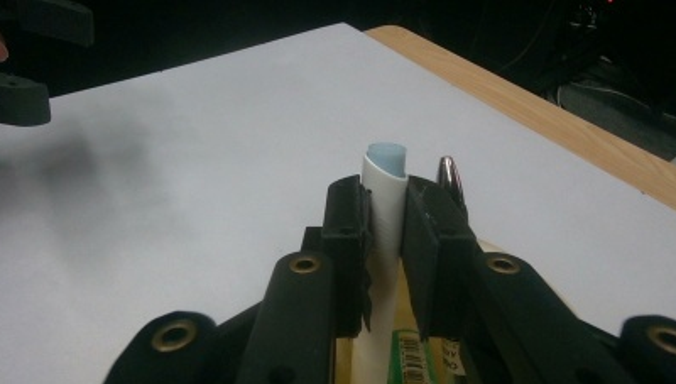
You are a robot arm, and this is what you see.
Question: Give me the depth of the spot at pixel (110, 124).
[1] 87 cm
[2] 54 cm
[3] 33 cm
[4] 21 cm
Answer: [3]

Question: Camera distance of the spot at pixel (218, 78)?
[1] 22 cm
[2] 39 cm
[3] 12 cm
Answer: [2]

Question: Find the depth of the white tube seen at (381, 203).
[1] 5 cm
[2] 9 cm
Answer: [2]

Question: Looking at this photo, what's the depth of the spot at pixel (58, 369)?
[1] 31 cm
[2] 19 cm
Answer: [2]

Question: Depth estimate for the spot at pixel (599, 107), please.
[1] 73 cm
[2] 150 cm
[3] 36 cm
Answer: [2]

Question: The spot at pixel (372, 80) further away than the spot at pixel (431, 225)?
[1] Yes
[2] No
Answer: [1]

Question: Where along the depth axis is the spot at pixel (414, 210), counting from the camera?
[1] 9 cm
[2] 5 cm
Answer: [1]

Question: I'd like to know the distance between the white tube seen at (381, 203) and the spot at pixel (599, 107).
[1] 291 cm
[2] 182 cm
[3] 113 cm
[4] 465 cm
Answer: [2]

